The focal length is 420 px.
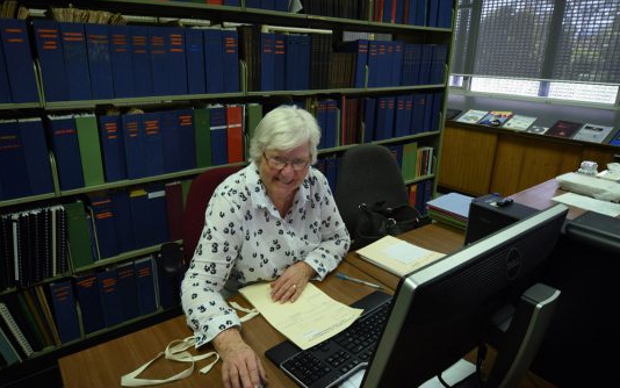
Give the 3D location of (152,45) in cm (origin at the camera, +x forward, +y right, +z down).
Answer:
(197, -75, -71)

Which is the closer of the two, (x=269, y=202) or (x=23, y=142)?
(x=269, y=202)

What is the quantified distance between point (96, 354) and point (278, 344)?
0.45m

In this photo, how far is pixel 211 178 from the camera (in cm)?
173

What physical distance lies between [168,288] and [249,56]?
1.37 m

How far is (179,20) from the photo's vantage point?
7.00ft

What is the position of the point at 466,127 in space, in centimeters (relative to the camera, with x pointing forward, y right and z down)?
(442, 164, -70)

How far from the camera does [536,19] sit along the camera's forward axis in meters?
4.04

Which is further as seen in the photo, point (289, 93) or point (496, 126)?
point (496, 126)

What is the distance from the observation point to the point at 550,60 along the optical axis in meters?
4.00

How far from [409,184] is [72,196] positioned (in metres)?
2.58

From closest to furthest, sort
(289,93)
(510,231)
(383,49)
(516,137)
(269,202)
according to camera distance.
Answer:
1. (510,231)
2. (269,202)
3. (289,93)
4. (383,49)
5. (516,137)

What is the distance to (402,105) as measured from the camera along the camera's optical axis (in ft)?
10.7

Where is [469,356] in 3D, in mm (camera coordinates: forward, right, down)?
(1063, 404, 411)

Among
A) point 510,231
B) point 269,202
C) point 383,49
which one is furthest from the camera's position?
point 383,49

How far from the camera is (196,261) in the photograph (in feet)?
4.10

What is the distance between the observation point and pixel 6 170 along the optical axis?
173cm

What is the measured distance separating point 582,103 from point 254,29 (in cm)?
332

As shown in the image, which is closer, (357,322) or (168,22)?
(357,322)

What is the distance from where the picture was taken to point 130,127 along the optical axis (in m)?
1.98

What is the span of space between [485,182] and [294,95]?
8.64 ft

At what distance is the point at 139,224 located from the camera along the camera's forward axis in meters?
2.14

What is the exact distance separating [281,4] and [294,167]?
1393 millimetres
